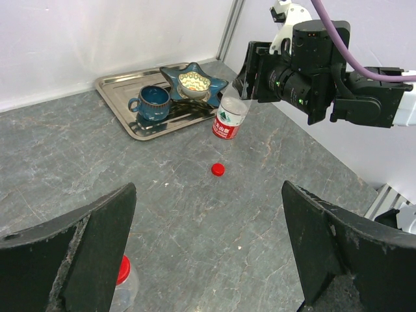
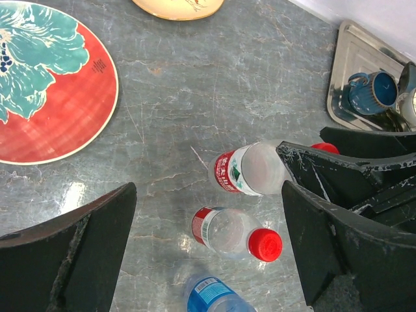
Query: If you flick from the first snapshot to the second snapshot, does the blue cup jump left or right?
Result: right
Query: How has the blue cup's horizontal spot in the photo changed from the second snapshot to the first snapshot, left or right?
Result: left
